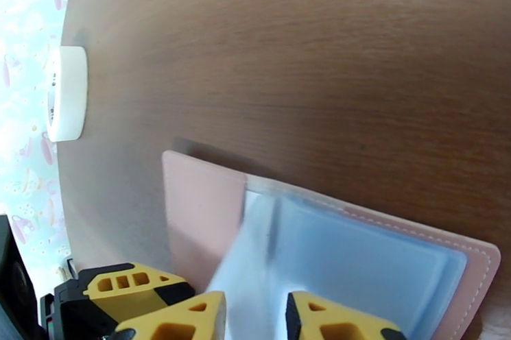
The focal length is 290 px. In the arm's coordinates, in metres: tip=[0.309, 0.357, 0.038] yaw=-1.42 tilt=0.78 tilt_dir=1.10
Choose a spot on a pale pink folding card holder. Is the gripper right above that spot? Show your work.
Pale pink folding card holder: pixel (204, 191)
Going straight down, the gripper lands at: (306, 272)
Gap right in the image ≈ -0.061 m
Gap up in the image ≈ 0.025 m
Image right, in the arm's axes = (cos(yaw), sin(yaw)) = (cos(-1.42), sin(-1.42)) = (0.150, -0.989)
Image up, in the arm's axes = (-sin(yaw), cos(yaw)) = (0.989, 0.150)
Move = gap right × image right + gap up × image up = -0.061 × (0.150, -0.989) + 0.025 × (0.989, 0.150) = (0.016, 0.064) m
New position = tip + move = (0.309, 0.357) + (0.016, 0.064) = (0.325, 0.421) m
Length of the move = √(0.016² + 0.064²) = 0.066 m
Lined up (within 0.02 m)? 0.066 ≥ 0.02, so no
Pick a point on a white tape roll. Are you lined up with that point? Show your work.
White tape roll: pixel (66, 93)
Going straight down, the gripper lands at: (306, 272)
Gap right in the image ≈ -0.263 m
Gap up in the image ≈ 0.102 m
Image right, in the arm's axes = (cos(yaw), sin(yaw)) = (cos(-1.42), sin(-1.42)) = (0.150, -0.989)
Image up, in the arm's axes = (-sin(yaw), cos(yaw)) = (0.989, 0.150)
Move = gap right × image right + gap up × image up = -0.263 × (0.150, -0.989) + 0.102 × (0.989, 0.150) = (0.061, 0.275) m
New position = tip + move = (0.309, 0.357) + (0.061, 0.275) = (0.370, 0.632) m
Length of the move = √(0.061² + 0.275²) = 0.282 m
Lined up (within 0.02 m)? 0.282 ≥ 0.02, so no
